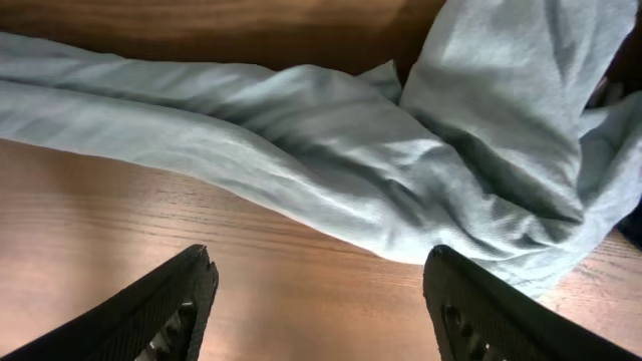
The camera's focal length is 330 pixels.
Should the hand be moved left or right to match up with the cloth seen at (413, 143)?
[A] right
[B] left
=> [A] right
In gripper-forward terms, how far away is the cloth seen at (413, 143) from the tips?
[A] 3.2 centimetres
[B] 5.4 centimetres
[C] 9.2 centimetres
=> [C] 9.2 centimetres
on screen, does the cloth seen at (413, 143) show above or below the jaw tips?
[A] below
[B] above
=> [B] above
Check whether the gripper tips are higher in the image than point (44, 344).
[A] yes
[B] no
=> [A] yes
